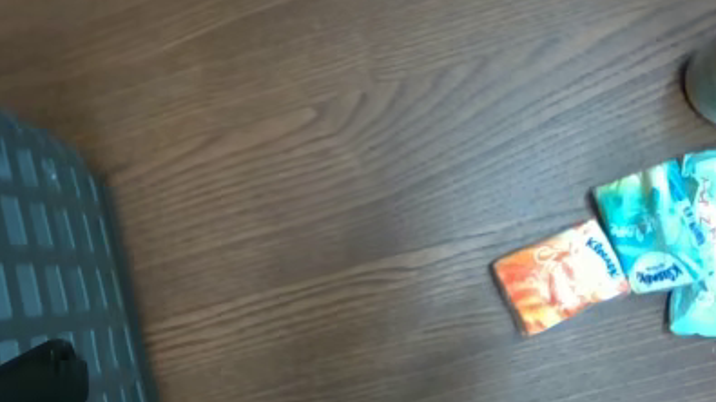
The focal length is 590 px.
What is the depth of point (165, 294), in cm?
42.7
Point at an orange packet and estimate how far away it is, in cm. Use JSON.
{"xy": [562, 274], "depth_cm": 37.4}
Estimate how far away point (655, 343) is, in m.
0.39
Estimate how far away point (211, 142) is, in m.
0.44
